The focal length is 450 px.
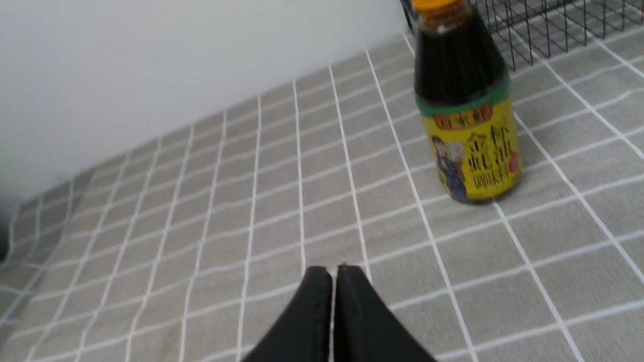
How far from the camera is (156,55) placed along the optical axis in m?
0.543

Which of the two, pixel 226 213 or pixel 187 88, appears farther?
pixel 187 88

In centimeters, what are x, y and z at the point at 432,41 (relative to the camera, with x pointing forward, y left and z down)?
(26.1, -6.2, -8.3)

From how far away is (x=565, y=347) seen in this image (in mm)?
231

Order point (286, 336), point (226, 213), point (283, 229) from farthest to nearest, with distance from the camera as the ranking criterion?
point (226, 213) → point (283, 229) → point (286, 336)

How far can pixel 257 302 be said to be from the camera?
1.091 ft

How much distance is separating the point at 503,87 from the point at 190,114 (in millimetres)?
433

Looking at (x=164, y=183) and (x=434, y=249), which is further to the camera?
(x=164, y=183)

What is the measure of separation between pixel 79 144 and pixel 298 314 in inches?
24.09

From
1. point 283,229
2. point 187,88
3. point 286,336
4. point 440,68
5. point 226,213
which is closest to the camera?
point 286,336

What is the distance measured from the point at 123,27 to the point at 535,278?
1.610 feet

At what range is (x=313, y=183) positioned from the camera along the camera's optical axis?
0.411m

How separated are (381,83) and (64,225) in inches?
15.75

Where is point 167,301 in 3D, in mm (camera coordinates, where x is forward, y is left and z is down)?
(370, 127, 94)

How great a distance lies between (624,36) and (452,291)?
0.954 ft

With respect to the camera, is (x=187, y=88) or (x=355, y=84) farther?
(x=187, y=88)

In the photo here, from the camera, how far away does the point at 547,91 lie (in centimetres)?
38.0

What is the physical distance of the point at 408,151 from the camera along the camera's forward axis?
1.288 ft

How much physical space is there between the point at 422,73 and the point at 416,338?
15.8 centimetres

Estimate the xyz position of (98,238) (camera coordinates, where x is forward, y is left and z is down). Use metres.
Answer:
(0.485, 0.240, 0.055)

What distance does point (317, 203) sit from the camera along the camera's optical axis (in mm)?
389

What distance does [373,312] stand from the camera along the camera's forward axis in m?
0.090

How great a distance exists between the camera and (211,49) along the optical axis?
545 mm
